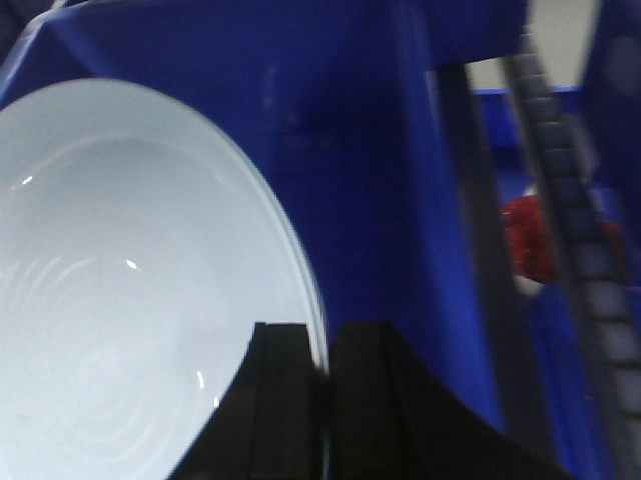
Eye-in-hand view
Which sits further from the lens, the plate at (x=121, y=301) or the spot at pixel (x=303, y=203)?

the spot at pixel (x=303, y=203)

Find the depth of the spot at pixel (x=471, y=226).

roughly 44.4 centimeters

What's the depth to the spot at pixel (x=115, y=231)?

roughly 15.6 centimeters

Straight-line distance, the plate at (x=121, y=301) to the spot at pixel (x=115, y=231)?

roughly 2.2 centimeters

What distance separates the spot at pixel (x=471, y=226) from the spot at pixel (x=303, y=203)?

roughly 16.9 centimeters

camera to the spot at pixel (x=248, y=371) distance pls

roughly 8.9 centimeters

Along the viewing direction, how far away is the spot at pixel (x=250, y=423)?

roughly 7.6 centimeters

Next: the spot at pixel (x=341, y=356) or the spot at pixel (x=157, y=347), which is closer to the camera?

the spot at pixel (x=341, y=356)

